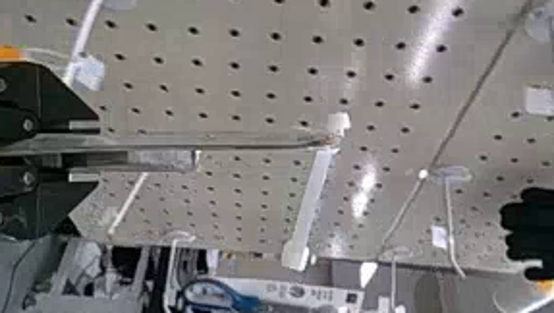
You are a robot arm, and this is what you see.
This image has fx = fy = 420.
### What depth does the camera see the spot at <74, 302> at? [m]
2.18

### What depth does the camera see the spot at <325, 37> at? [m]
0.29

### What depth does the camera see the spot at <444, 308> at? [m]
2.92

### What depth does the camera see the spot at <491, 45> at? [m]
0.29

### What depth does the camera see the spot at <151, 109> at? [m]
0.35

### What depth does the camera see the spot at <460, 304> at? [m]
2.94

